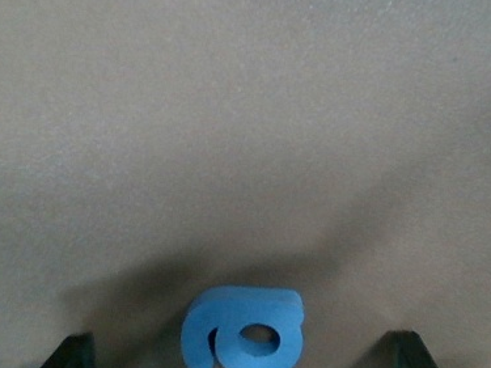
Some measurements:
Query: In the wrist camera's image, what's the vertical gap between the blue letter at (224, 311) and the gripper's pointing direction? Measure in cm. Round it.
Result: 2 centimetres up
